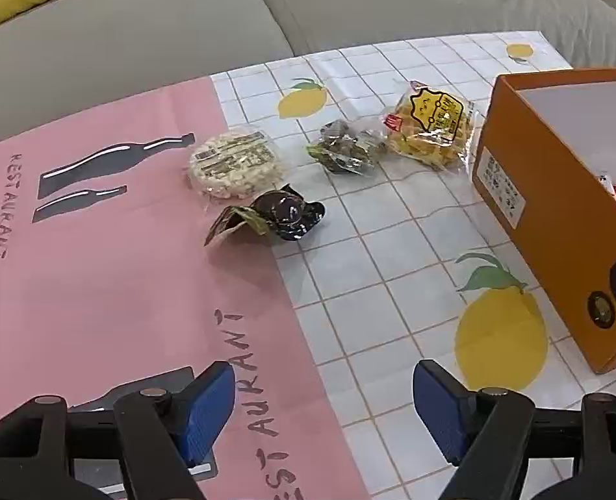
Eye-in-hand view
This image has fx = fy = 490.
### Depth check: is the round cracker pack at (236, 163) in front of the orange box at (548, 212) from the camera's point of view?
No

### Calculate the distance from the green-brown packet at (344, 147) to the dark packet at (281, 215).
roughly 89mm

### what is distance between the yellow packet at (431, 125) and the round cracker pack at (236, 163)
Looks like 181mm.

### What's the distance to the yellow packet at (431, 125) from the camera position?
The yellow packet at (431, 125) sits about 426mm away.

